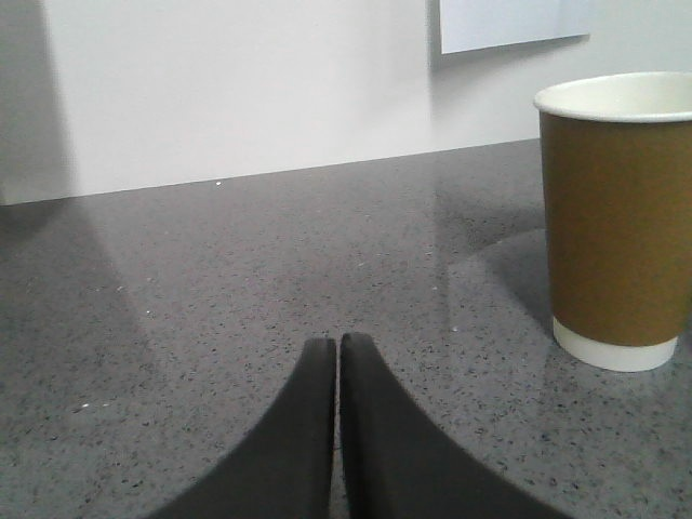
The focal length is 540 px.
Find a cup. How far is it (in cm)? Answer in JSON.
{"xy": [616, 132], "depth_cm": 21.4}
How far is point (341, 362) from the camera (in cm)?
10.6
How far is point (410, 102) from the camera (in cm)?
62.7
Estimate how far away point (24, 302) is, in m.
0.38
